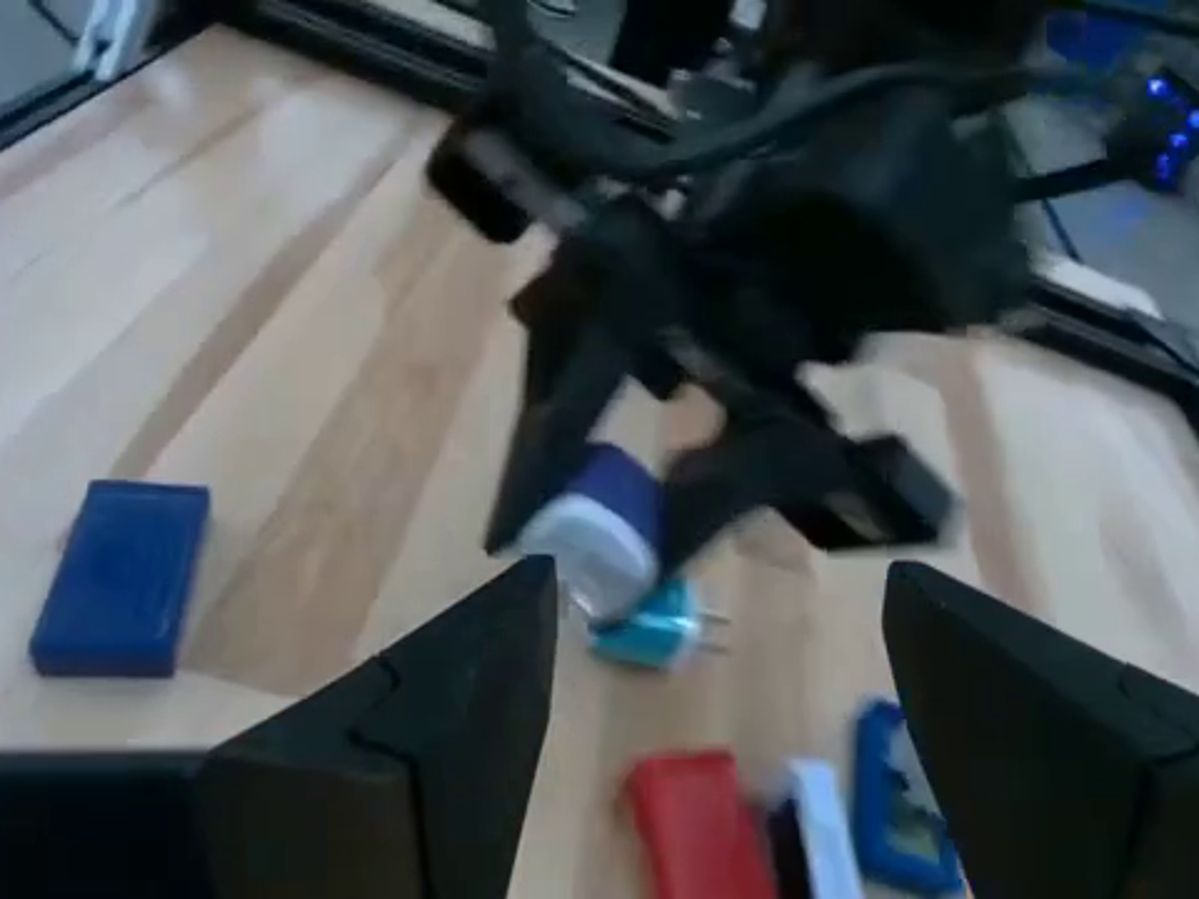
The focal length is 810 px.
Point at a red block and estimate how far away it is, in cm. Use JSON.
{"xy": [693, 815], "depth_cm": 25.1}
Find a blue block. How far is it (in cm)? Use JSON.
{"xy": [111, 620], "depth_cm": 23.0}
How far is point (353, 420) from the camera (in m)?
0.332
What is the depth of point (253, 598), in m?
0.267
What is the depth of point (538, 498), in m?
0.194
